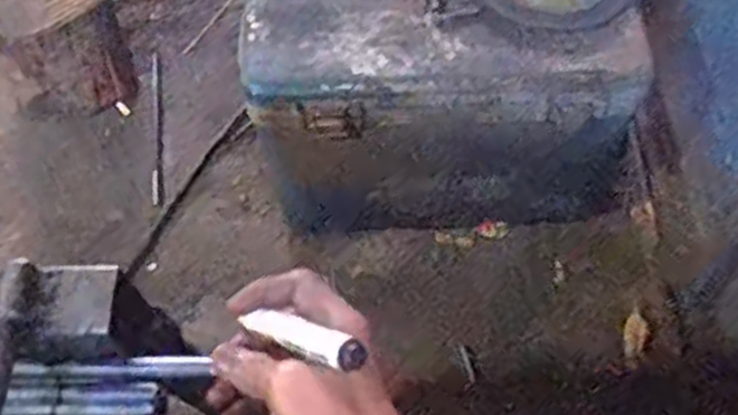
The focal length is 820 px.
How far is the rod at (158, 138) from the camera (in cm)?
135.9
